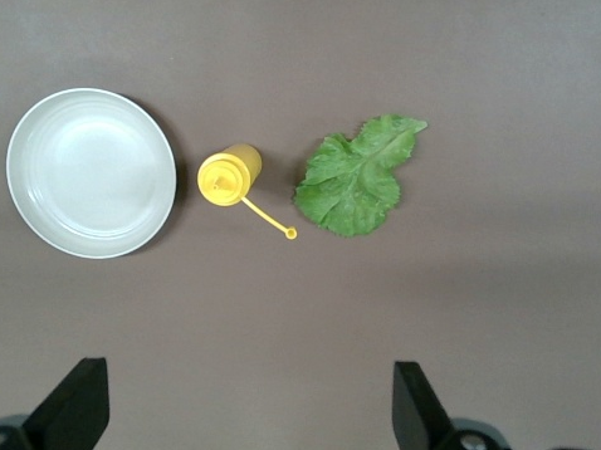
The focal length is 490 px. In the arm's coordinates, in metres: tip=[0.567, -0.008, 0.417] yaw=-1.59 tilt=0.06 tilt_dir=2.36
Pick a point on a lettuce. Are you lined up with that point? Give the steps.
Lettuce: pixel (356, 176)
Spot straight below the gripper: (290, 188)
Error right in the picture ≈ 0.077 m
Error up in the picture ≈ 0.014 m
Picture right, in the arm's axes = (cos(yaw), sin(yaw)) = (cos(-1.59), sin(-1.59)) = (-0.019, -1.000)
Picture up, in the arm's axes = (-sin(yaw), cos(yaw)) = (1.000, -0.019)
Move = error right × picture right + error up × picture up = 0.077 × (-0.019, -1.000) + 0.014 × (1.000, -0.019) = (0.013, -0.077) m
Target = tip + move = (0.567, -0.008) + (0.013, -0.077) = (0.580, -0.085) m
Length of the move = √(0.013² + (-0.077)²) = 0.078 m
Lined up (within 0.02 m)? 0.078 ≥ 0.02, so no
